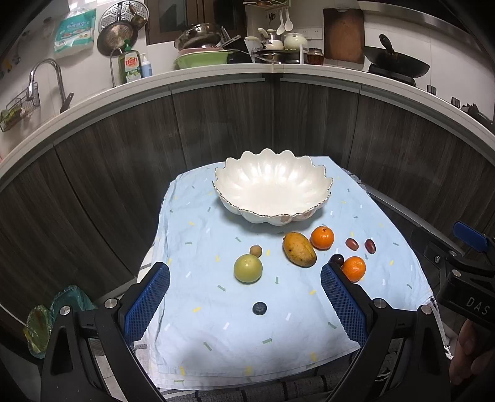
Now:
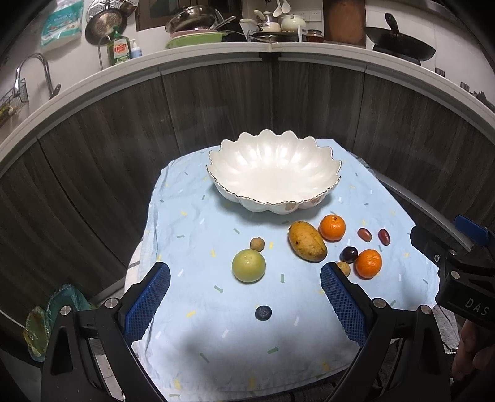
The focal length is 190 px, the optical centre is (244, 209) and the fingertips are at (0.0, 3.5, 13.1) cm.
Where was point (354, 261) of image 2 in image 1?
[341, 266]
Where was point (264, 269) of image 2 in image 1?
[261, 271]
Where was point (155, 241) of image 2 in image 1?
[165, 247]
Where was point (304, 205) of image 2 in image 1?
[297, 218]
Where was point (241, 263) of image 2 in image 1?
[241, 265]
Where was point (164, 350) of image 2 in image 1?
[171, 340]
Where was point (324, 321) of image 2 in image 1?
[312, 317]
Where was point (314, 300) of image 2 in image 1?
[304, 299]
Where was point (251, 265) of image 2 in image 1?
[250, 267]
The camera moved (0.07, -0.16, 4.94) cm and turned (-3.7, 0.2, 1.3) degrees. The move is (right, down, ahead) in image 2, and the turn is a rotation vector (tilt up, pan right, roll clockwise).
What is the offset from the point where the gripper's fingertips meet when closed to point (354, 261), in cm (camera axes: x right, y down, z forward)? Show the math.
In image 1: (341, 266)
Lens distortion: too large to triangulate
Depth by eye ≈ 25.6 cm
Right of the camera ≈ 17.4 cm
Down from the camera ≈ 8.2 cm
From the fingertips = (right, down, depth) - fingertips = (17.4, 8.2, 25.6) - (0.0, 3.5, 13.1) = (17.4, 4.7, 12.5) cm
Is that point where the fingertips would close? no
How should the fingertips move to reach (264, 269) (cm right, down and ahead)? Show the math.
In image 1: (261, 271)
Lens distortion: too large to triangulate
Depth by eye ≈ 25.6 cm
Right of the camera ≈ 2.8 cm
Down from the camera ≈ 8.4 cm
From the fingertips = (right, down, depth) - fingertips = (2.8, 8.4, 25.6) - (0.0, 3.5, 13.1) = (2.8, 4.9, 12.5) cm
Is that point where the fingertips would close? no
